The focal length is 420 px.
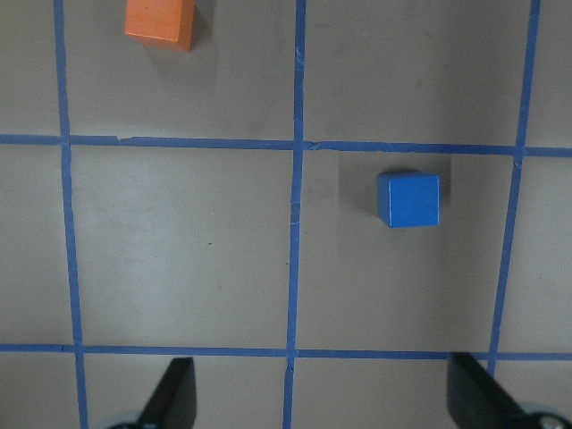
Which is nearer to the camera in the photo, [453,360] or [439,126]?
[453,360]

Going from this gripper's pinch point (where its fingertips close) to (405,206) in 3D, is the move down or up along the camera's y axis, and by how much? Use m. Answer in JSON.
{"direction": "up", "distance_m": 0.066}

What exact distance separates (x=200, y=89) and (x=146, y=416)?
1.227 ft

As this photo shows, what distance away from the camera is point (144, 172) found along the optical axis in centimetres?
44.7

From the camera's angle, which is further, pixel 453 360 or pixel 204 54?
pixel 204 54

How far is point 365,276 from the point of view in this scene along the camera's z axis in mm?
470

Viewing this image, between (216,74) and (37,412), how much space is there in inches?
17.74

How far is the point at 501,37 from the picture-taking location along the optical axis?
0.43m

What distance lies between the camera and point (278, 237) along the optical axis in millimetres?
461

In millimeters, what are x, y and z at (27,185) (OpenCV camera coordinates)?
(-282, -31, 448)

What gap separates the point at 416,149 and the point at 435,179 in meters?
0.06

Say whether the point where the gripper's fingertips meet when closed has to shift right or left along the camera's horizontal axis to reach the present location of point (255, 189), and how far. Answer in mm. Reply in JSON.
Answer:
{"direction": "left", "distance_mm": 47}

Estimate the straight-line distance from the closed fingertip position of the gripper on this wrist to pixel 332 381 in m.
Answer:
0.36

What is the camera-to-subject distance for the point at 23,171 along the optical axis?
17.52 inches

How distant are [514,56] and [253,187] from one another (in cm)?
30.4

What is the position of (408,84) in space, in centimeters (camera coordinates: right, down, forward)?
(12.6, -13.6, 43.3)

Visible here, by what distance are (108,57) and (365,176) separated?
29.4 centimetres

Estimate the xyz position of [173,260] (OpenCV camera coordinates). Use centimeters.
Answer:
(-12.7, 5.1, 46.5)

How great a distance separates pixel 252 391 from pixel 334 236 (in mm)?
211

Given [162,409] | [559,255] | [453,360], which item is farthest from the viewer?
[559,255]

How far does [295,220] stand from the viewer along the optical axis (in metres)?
0.46

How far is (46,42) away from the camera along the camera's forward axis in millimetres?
422

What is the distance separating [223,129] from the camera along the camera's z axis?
43.9 cm

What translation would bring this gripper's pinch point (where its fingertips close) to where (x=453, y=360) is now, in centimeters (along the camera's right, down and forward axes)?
(4.4, -0.8, -2.0)

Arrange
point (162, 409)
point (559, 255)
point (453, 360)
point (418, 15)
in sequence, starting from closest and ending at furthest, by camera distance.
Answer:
point (162, 409) < point (453, 360) < point (418, 15) < point (559, 255)

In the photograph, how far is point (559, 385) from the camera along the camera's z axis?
49.8 centimetres
